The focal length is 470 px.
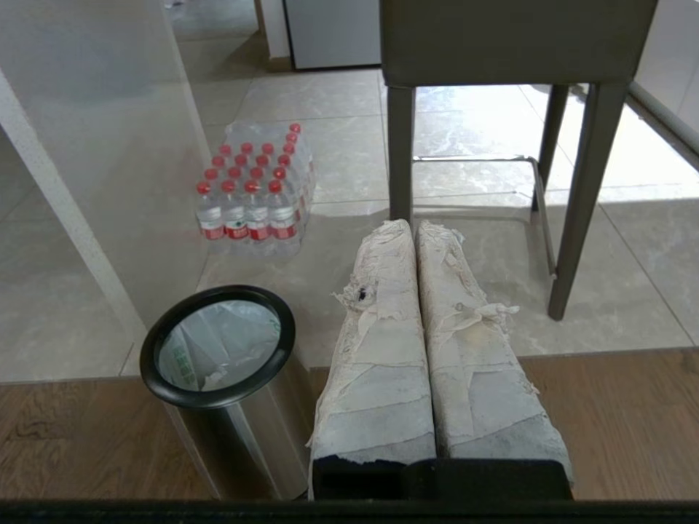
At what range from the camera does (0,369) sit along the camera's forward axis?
1.055 meters

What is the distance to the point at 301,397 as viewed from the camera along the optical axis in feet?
2.226

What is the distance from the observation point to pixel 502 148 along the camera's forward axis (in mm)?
1609

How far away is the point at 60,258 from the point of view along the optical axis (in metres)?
1.350

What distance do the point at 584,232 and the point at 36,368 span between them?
3.837ft

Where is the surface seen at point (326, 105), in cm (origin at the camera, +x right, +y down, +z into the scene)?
(-9.4, -65.5, 198.2)

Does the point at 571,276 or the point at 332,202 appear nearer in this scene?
the point at 571,276

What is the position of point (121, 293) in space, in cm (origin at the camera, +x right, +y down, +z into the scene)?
(-41.0, 5.7, 86.4)

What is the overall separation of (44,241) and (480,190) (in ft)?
4.289

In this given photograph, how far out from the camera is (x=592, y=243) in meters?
1.197

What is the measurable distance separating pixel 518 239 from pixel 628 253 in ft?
0.898

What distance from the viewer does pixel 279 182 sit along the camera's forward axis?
115.2 centimetres

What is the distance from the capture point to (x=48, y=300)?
47.96 inches

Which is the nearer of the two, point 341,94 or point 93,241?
point 93,241

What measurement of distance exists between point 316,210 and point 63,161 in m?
0.762

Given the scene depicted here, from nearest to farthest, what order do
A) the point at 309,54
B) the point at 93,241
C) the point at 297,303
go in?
the point at 93,241, the point at 297,303, the point at 309,54

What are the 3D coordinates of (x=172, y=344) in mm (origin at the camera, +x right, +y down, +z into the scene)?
(-250, 117, 675)

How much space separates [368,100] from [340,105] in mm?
126

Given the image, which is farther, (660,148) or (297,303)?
(660,148)

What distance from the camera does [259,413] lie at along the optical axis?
1.957ft

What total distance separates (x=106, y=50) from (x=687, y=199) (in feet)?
4.910

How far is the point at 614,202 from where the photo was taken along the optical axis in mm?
1323

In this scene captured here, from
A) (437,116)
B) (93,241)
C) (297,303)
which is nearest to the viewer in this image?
(93,241)
